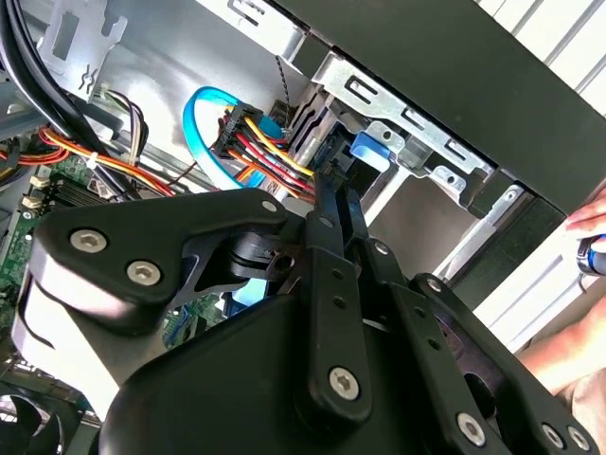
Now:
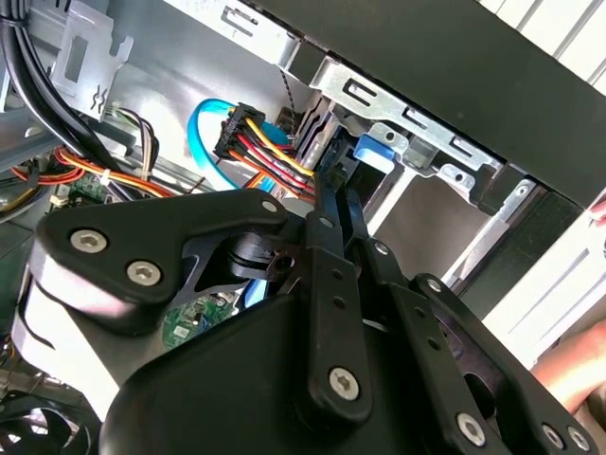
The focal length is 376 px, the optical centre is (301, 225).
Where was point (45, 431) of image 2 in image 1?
[14, 419]
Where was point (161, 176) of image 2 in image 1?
[148, 163]
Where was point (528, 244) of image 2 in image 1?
[513, 247]
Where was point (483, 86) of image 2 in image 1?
[481, 92]
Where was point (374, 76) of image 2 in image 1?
[376, 74]
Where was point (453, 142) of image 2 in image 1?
[448, 145]
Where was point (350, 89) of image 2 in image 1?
[352, 86]
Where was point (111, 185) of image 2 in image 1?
[97, 169]
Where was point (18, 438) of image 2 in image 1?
out of view
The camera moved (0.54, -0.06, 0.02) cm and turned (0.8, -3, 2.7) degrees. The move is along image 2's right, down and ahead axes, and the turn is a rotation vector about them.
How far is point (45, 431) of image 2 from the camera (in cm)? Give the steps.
In image 1: (14, 419)
Lens distortion: small
With the camera's turn undone = (14, 419) rotated by (-0.8, 3, -2.7) degrees = (51, 431)
Parallax in x = 51 - 45 = 6 px, too small to triangulate
Estimated depth ~ 33.1 cm
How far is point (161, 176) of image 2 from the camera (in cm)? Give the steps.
In image 1: (148, 163)
Lens distortion: small
With the camera's turn undone = (148, 163) rotated by (-0.8, 3, -2.7) degrees = (168, 176)
Parallax in x = 168 - 161 = 7 px, too small to triangulate
Estimated depth ~ 32.4 cm
